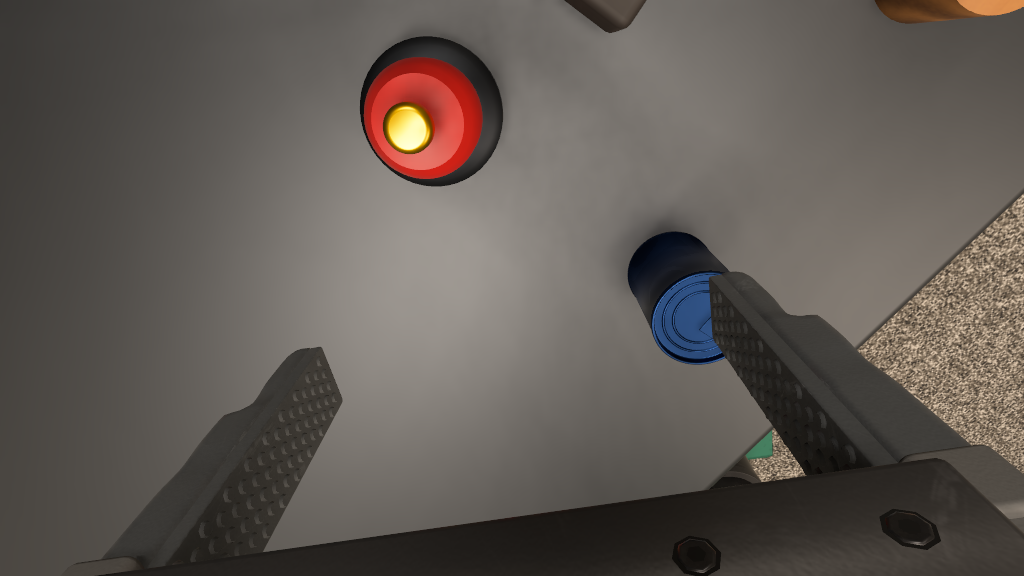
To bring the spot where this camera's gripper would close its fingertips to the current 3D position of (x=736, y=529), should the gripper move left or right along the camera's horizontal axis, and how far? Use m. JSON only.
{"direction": "right", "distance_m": 0.023}

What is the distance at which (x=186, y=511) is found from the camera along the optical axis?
0.318 feet

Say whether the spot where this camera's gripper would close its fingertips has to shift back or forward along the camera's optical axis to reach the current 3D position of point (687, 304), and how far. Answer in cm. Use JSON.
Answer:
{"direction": "forward", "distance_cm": 16.0}

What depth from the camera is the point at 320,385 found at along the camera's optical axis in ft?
0.48

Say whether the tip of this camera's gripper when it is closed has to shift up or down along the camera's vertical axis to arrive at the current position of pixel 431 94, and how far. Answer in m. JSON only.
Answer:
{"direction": "up", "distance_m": 0.121}

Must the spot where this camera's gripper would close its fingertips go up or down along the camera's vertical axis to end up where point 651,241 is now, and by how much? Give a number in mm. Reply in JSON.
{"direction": "up", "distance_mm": 48}

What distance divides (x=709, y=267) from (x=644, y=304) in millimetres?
47

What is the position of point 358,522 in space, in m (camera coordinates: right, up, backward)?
(-0.143, -0.219, -0.489)

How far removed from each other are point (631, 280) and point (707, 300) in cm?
7.2

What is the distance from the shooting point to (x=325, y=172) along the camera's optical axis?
1.184 ft

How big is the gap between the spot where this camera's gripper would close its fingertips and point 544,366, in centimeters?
27.2

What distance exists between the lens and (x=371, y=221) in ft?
1.23

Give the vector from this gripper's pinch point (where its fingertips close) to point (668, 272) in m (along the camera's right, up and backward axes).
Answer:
(0.095, 0.025, -0.167)

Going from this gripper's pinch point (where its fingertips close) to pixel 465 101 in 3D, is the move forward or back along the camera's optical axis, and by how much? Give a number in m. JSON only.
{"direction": "forward", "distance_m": 0.141}

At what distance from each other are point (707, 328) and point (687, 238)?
2.93 inches

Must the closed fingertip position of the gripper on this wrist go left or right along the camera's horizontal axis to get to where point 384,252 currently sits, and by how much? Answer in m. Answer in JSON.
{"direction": "left", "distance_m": 0.094}

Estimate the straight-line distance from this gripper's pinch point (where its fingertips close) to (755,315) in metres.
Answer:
0.06

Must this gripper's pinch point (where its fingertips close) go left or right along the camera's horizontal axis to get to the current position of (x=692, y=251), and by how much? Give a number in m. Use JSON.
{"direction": "right", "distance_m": 0.114}

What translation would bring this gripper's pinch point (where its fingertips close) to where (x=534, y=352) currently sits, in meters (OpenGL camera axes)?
(0.017, -0.035, -0.262)

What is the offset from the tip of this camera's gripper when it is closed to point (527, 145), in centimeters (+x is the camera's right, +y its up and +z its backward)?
(1.0, 11.1, -19.9)
